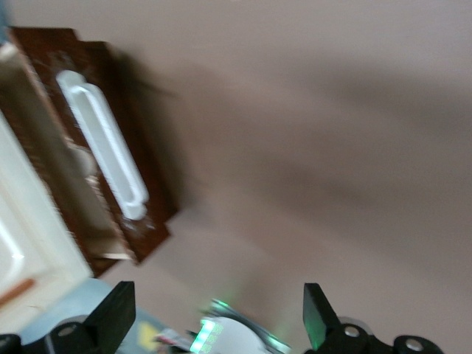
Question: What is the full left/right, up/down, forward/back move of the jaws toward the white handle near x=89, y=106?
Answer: 18.7 centimetres left, then 11.4 centimetres up, then 24.5 centimetres forward.

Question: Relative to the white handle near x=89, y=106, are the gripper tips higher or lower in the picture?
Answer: Lower.

